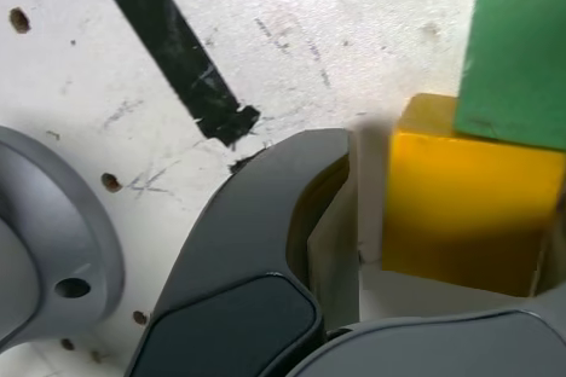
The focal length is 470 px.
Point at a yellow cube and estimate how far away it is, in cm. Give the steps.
Location: (471, 202)
Edges: (388, 177), (554, 212)
Apparent size = √((554 − 388)² + (212 − 177)²) = 170 px
Physical size ≈ 3.7 cm
Depth = focal length × physical size ÷ apparent size = 470 × 3.7 ÷ 170 = 10.2 cm
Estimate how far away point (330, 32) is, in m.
0.140
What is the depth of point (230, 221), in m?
0.089
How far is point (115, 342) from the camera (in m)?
0.228
